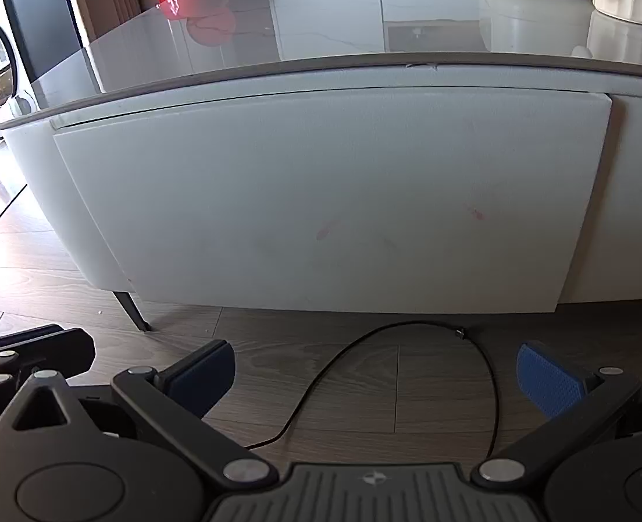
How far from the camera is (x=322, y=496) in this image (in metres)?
0.054

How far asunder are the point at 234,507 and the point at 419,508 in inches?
0.98

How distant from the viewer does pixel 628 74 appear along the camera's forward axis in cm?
22.6

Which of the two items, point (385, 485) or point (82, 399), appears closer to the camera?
point (385, 485)

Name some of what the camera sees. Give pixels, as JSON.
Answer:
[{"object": "black cable", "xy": [324, 370]}]

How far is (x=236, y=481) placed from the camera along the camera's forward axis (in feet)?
0.187

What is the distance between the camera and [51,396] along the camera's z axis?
0.079 metres

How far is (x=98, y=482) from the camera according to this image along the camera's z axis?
5.2 cm

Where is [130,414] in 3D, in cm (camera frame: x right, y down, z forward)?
(-4.0, 3.1, 7.9)

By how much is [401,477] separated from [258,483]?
0.82 inches

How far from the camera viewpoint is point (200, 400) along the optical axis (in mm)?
110

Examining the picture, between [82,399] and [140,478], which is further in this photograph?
[82,399]

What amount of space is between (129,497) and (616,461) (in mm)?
72

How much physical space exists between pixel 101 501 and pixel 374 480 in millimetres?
40

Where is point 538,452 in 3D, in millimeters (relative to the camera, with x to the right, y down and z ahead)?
(34, 31, 58)

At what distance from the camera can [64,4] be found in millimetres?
791

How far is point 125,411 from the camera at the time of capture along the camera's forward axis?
81 millimetres
